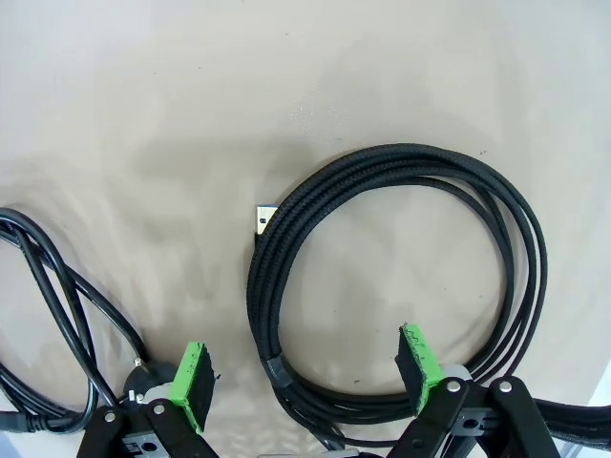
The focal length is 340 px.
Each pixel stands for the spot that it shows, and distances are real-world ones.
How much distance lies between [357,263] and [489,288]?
0.281ft

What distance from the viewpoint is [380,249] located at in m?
0.165

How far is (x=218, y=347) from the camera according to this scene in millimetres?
172

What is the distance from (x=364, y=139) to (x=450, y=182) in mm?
48

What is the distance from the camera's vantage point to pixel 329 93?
13.9cm

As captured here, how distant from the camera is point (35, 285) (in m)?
0.146

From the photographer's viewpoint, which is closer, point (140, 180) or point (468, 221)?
point (140, 180)

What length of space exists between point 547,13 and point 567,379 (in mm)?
292

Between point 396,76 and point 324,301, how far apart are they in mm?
114

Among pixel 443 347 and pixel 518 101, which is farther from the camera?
pixel 443 347

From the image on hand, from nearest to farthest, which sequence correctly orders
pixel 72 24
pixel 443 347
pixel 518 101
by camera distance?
pixel 72 24 < pixel 518 101 < pixel 443 347

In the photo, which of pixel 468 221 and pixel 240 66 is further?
pixel 468 221

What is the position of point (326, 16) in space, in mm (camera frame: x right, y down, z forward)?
(7, -100, 127)

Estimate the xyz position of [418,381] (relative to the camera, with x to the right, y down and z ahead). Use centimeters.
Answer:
(3.6, 4.6, 10.8)

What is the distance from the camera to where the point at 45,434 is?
183 millimetres

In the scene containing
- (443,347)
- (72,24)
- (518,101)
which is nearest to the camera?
(72,24)

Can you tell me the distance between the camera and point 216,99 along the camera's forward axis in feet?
0.437

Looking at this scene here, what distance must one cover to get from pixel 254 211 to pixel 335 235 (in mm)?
39

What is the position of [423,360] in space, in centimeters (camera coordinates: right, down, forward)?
(3.8, 3.9, 11.0)

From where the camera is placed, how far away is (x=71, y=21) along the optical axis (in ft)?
0.353

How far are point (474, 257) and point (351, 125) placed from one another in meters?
0.097

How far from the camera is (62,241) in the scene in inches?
5.57

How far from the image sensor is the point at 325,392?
0.602 feet
